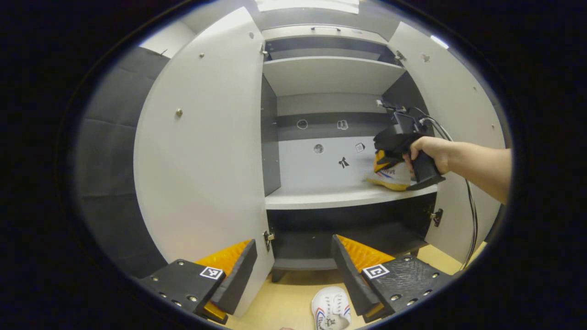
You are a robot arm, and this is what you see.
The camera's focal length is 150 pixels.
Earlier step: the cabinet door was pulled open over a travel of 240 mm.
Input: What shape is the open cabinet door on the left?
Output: It is a tall rectangular panel, though the wide lens makes its edges look curved.
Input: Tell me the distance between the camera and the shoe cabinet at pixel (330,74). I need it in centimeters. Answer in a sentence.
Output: The depth of the shoe cabinet at pixel (330,74) is 47.8 centimetres.
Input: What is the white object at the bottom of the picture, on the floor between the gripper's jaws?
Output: A white shoe
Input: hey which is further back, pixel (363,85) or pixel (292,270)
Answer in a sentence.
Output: Comparing pixel (292,270) and pixel (363,85), the more distant object is pixel (363,85).
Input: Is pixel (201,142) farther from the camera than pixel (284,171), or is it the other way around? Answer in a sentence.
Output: Measured from the camera, the farther of pixel (201,142) and pixel (284,171) is pixel (284,171).
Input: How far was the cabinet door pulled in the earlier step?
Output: 240 mm
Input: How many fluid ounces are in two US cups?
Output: Two US cups hold 16 US fluid ounces.
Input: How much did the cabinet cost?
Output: The photo doesn't show what the cabinet cost, so I can't tell.
